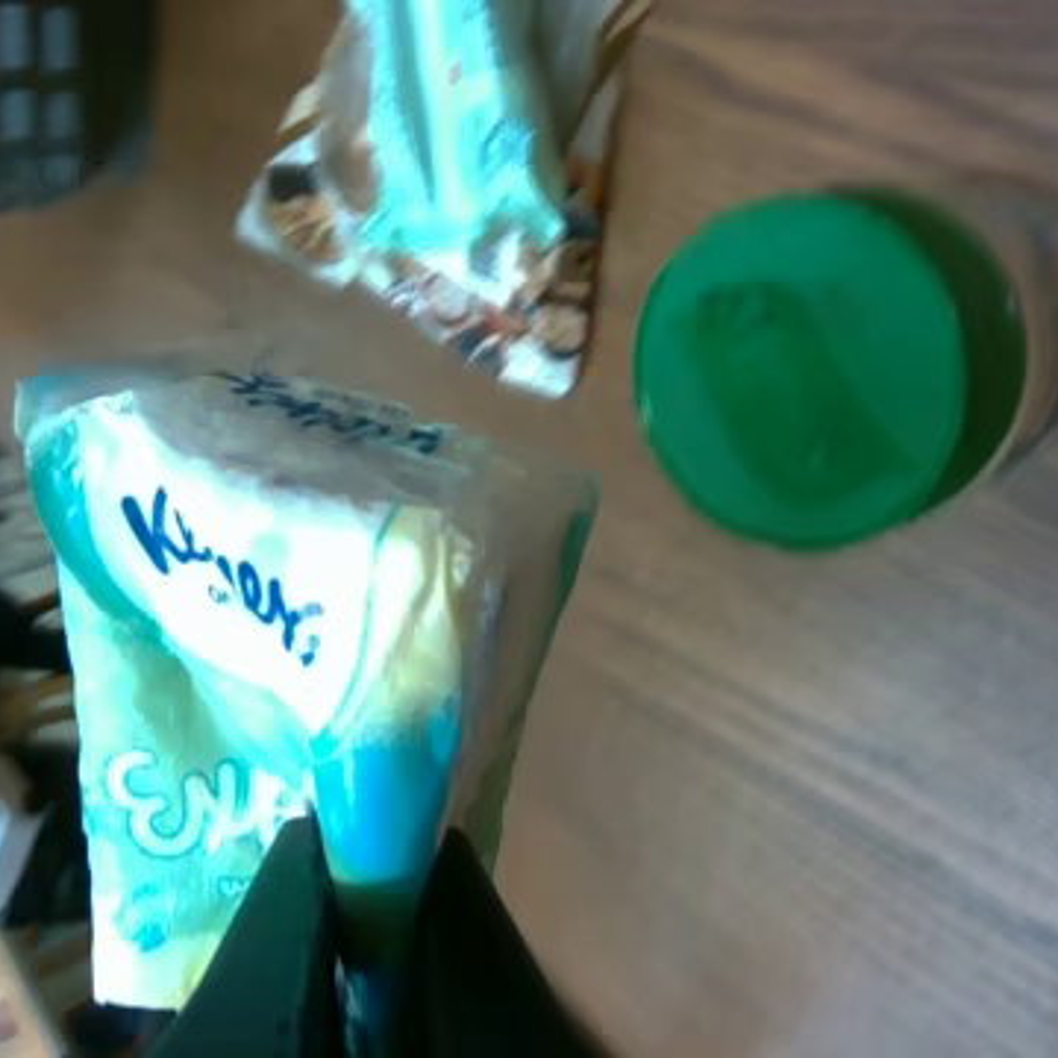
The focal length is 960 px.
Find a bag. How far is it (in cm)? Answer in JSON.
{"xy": [318, 553], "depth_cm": 8.8}
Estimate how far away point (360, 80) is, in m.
0.32
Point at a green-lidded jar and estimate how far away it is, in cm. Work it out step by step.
Position in the image: (880, 333)
Endpoints: (871, 190), (893, 524)
Apparent size = sqrt((893 - 871)^2 + (524 - 190)^2) = 335 px
Real size ≈ 5.6 cm
Depth = focal length * real size / apparent size = 960 * 5.6 / 335 = 16.0 cm
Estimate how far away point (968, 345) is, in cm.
14.9
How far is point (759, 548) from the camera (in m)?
0.28
